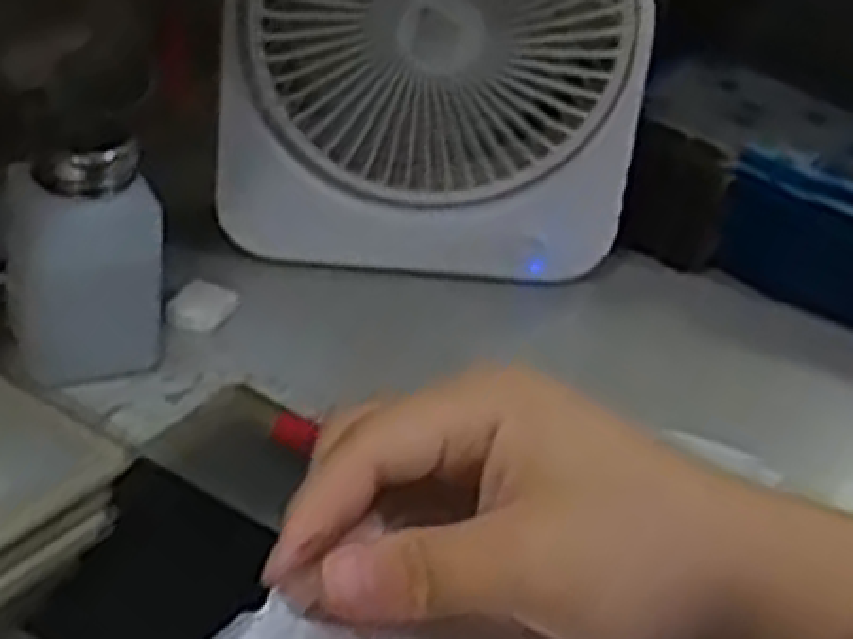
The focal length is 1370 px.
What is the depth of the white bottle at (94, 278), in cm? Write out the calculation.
Opposite edges: (77, 148), (87, 382)
Physical size ≈ 9.3 cm
Apparent size = √((87 - 77)² + (382 - 148)²) = 234 px
Depth = focal length × physical size / apparent size = 1370 × 9.3 / 234 = 54.4 cm
